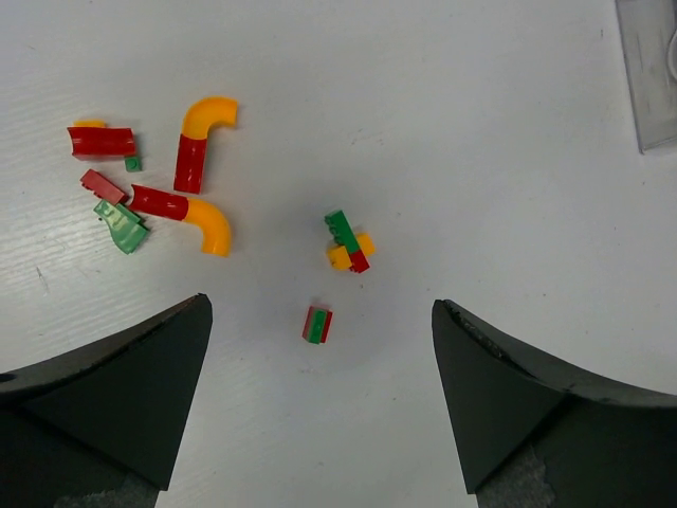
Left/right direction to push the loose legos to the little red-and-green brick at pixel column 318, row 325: right.
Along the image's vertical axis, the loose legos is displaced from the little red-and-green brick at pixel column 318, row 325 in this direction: up.
